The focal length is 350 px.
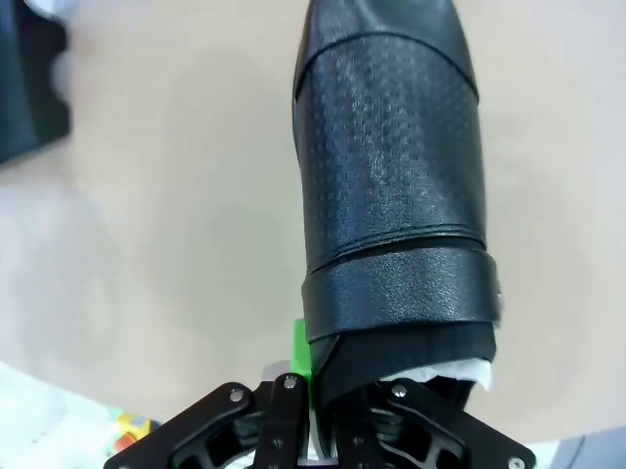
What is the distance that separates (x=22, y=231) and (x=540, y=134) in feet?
2.185

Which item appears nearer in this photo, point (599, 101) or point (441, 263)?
point (441, 263)

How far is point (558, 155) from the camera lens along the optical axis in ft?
0.812

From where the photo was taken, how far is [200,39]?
0.968ft

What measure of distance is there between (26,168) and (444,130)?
1.778 feet

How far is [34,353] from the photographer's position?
1.554ft

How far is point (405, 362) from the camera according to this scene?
91 mm

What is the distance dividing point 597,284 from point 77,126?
593 millimetres

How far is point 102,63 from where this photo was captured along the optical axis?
324mm

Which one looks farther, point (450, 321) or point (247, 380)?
point (247, 380)

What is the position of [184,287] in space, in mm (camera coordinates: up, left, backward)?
(-48, 136, -356)

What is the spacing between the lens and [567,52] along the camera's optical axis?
222mm

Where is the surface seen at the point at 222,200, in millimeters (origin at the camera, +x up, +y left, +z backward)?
(39, 85, -325)

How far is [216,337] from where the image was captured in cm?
36.0

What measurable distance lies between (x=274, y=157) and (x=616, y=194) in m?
0.323

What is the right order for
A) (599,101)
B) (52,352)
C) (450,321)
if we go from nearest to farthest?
(450,321) → (599,101) → (52,352)

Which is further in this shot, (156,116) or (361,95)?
(156,116)

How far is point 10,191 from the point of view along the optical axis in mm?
407

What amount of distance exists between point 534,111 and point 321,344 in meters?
0.271

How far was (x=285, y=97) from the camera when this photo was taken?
0.291 metres

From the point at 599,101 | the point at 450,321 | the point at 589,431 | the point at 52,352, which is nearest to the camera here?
the point at 450,321

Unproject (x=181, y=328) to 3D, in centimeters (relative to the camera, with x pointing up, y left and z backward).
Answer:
(-9.7, 14.7, -36.9)

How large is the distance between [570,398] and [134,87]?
58.0cm
